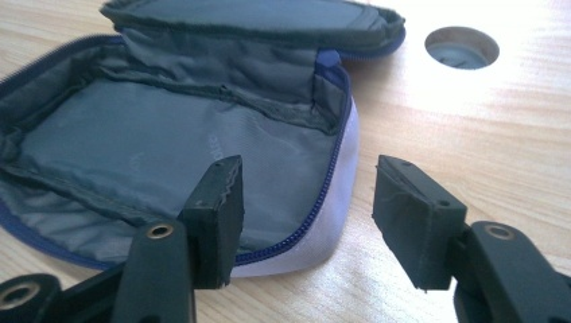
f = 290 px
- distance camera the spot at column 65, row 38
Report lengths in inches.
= 10.7
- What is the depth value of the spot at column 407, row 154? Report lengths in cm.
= 17.2
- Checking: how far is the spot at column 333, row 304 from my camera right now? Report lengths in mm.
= 134
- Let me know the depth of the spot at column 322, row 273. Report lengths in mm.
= 142
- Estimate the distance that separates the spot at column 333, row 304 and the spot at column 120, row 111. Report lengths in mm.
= 181
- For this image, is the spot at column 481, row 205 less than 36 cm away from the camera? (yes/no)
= yes
